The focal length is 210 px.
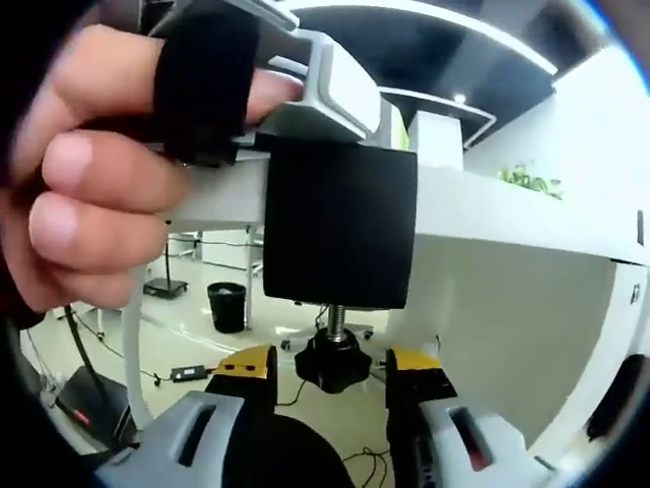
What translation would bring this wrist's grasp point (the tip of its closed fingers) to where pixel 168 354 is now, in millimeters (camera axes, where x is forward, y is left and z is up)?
(695, 960, -570)

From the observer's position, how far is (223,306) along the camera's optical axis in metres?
1.229

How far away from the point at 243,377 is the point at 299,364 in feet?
0.104

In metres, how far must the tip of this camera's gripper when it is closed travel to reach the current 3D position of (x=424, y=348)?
0.698

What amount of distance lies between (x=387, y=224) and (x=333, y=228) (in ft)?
0.056

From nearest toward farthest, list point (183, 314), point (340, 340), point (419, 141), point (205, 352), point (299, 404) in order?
point (340, 340), point (299, 404), point (205, 352), point (183, 314), point (419, 141)

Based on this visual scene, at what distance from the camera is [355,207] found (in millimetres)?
67

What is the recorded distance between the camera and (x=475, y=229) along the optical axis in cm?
6.5

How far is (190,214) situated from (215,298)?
4.594 feet

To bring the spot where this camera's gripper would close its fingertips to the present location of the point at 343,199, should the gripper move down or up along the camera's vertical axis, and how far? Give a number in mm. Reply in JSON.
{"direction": "up", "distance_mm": 70}

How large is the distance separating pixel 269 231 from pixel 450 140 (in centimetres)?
363.8

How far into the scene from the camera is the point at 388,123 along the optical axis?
8.0cm

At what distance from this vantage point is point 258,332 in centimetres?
131.1

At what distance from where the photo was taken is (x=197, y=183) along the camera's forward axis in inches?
2.76

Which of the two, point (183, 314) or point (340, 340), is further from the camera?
point (183, 314)

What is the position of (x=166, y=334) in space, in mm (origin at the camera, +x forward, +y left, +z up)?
(995, 1113, -598)

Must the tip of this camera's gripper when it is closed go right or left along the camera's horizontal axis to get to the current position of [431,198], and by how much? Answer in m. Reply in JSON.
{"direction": "right", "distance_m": 0.022}

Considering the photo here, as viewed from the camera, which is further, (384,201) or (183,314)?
(183,314)

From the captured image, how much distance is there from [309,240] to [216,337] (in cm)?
147.1

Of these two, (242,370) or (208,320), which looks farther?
(208,320)

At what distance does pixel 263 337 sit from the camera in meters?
1.267

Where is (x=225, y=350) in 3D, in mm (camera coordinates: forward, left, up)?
(1043, 644, -627)

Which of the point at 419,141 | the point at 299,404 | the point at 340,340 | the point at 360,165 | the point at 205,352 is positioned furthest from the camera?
the point at 419,141

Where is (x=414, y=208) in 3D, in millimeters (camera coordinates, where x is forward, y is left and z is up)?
(65, -26, 12)

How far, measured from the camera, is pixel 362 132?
61mm

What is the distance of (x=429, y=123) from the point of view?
2737 mm

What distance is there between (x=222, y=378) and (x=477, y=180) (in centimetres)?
12.5
